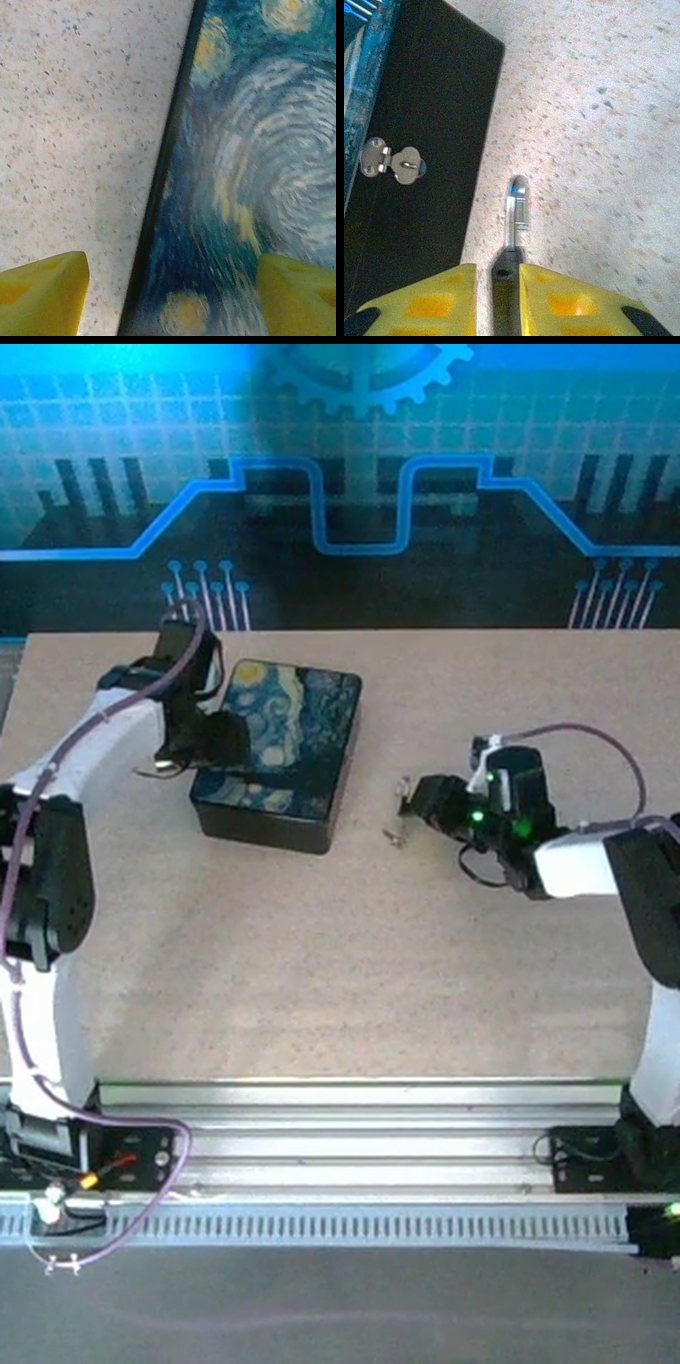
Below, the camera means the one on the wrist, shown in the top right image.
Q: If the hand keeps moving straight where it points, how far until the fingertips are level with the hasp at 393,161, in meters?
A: 0.082 meters
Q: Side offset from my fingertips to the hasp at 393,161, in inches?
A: 2.4 inches to the left
